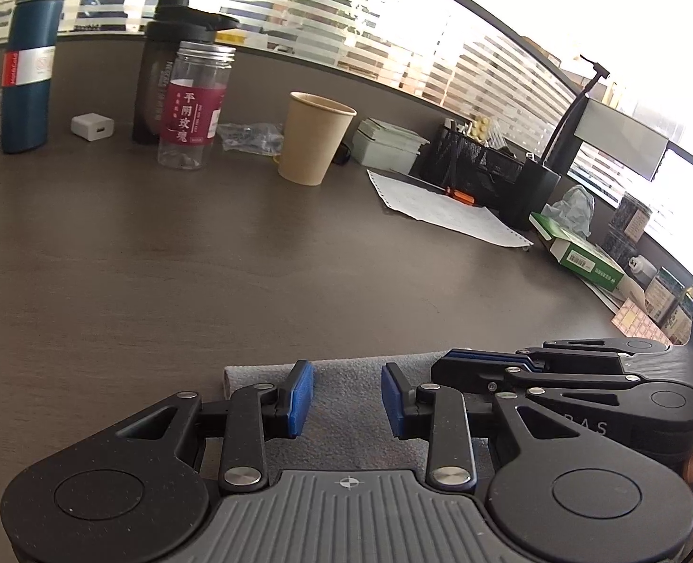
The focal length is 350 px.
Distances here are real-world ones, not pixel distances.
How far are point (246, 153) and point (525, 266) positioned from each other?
0.39 m

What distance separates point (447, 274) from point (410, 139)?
304 millimetres

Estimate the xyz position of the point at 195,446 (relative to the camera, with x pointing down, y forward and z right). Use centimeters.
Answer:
(4.2, 7.8, -3.9)

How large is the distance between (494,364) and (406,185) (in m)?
0.39

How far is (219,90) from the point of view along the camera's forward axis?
0.977ft

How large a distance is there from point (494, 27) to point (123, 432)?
0.74 m

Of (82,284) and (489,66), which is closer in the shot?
(82,284)

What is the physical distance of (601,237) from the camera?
640mm

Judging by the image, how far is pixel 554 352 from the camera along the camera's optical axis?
0.573 ft

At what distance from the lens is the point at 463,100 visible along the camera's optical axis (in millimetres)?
579

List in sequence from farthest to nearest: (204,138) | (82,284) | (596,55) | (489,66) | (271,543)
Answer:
(596,55), (489,66), (204,138), (82,284), (271,543)

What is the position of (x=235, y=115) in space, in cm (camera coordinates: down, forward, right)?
(-24.3, 46.1, -16.2)

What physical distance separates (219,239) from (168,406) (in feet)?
0.61

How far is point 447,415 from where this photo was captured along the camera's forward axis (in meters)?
0.08

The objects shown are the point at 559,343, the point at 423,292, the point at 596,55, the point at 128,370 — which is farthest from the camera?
the point at 596,55

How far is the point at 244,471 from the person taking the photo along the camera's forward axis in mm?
61

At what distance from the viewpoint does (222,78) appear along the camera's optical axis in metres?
0.29

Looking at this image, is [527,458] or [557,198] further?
[557,198]

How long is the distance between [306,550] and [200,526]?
0.73 inches

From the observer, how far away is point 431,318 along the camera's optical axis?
258 mm

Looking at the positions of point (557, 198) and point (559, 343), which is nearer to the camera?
point (559, 343)

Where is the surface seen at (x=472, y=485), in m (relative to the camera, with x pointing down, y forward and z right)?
(0.039, 0.056, 0.024)

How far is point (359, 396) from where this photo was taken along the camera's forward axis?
0.526 feet
